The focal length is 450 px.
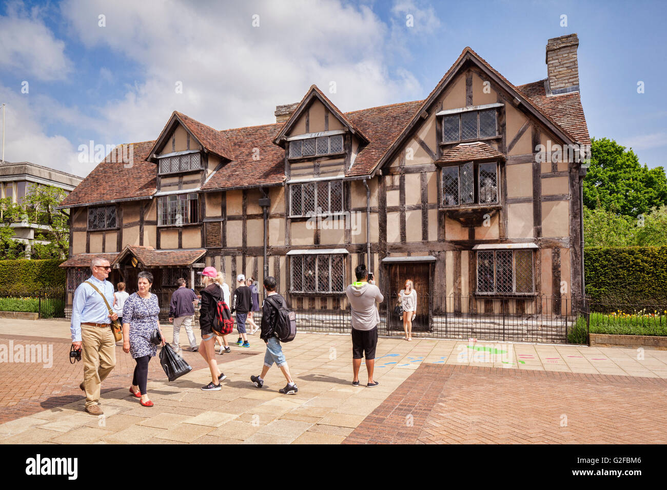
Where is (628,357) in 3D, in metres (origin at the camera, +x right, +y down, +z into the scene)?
(7.01, 2.68, 10.73)

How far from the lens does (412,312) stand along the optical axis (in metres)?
13.8

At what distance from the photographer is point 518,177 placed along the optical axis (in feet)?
48.9

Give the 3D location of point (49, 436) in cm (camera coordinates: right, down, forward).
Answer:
(-320, 216, 509)

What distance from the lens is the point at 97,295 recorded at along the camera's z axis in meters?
6.16

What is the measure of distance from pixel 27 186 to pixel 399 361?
34806 mm

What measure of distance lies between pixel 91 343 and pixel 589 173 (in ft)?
122

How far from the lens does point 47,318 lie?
20891 millimetres

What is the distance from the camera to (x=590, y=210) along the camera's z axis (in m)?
30.9

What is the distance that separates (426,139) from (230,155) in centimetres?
921

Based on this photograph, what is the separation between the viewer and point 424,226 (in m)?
15.9

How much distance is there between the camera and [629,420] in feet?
19.2

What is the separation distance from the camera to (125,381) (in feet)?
26.6

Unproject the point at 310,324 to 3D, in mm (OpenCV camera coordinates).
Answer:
(-845, 2952, 16703)

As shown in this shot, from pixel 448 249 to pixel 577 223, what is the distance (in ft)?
13.2

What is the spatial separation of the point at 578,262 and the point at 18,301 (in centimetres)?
2448

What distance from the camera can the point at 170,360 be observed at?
6746 millimetres

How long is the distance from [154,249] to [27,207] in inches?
581

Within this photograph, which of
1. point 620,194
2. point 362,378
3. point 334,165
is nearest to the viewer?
point 362,378
